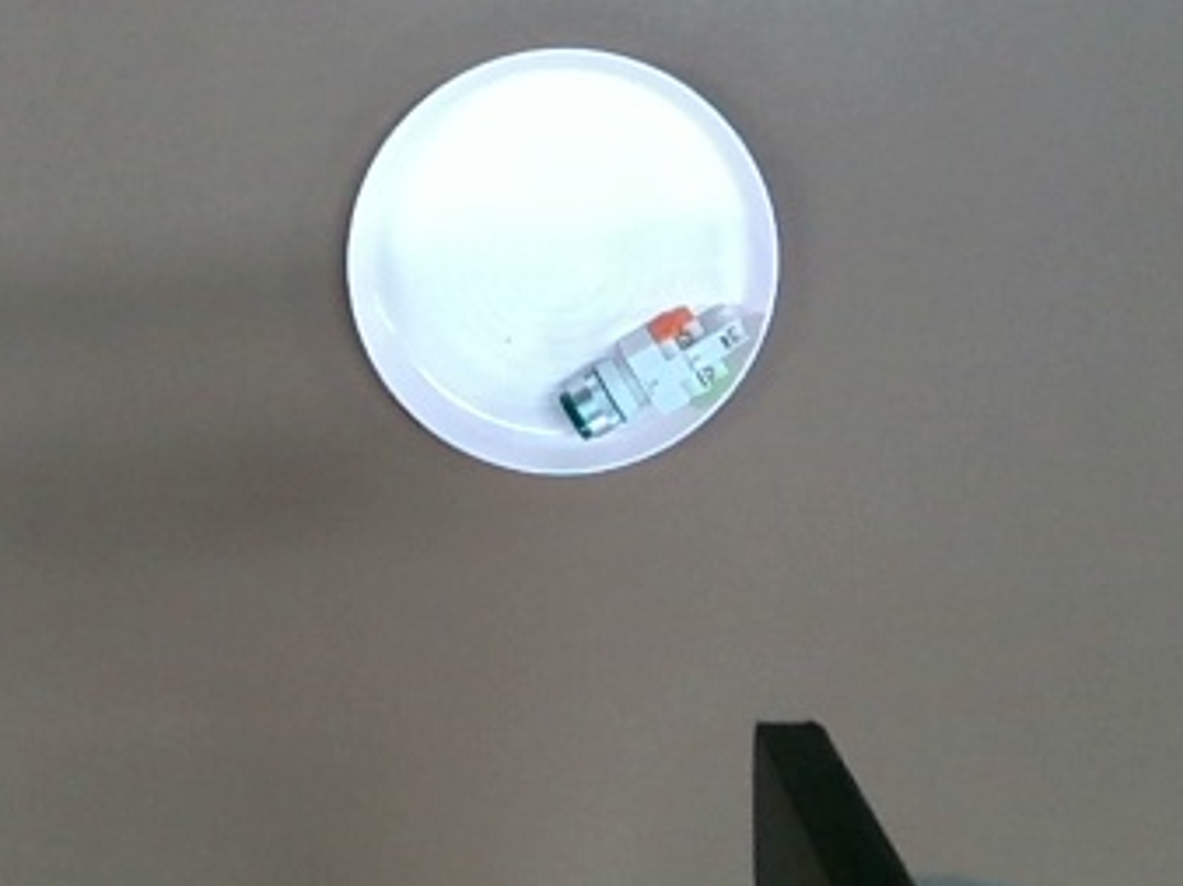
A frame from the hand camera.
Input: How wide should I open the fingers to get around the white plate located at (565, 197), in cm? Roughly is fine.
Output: The white plate located at (565, 197) measures 18 cm across.
